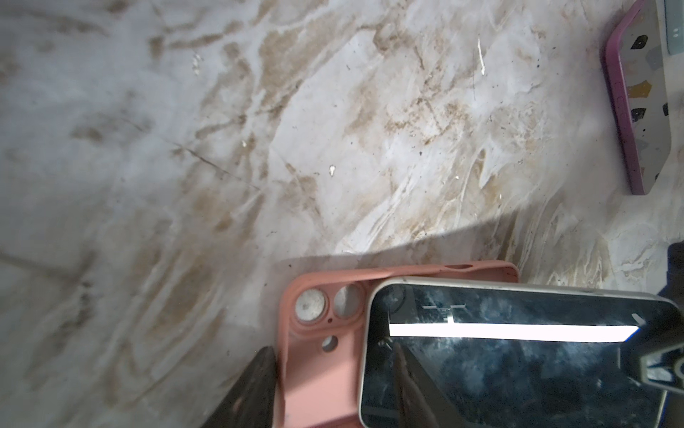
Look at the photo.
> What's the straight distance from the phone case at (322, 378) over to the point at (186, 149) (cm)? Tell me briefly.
Straight line: 10.0 cm.
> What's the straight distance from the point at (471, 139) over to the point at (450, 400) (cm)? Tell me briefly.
Straight line: 12.5 cm.
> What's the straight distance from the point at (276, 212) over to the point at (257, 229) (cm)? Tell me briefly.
Straight line: 1.0 cm.
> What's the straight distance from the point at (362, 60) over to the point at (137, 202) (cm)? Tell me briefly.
Straight line: 10.2 cm.
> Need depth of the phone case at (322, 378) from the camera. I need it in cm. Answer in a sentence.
It's roughly 10.5 cm from the lens.
